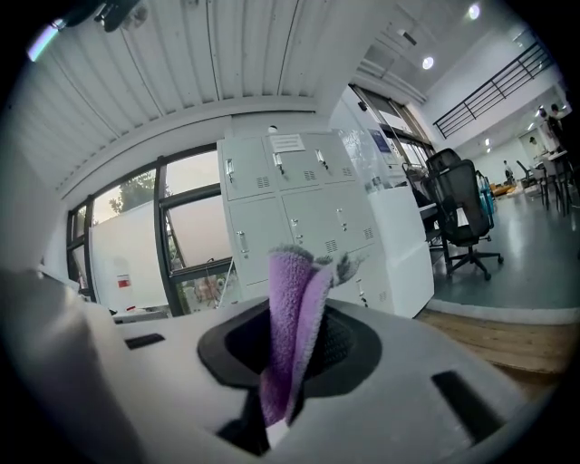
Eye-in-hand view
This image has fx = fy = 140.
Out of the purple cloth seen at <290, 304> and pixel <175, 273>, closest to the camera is the purple cloth seen at <290, 304>.
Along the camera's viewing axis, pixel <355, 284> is 31in out.
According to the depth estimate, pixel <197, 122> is 46in from the camera.
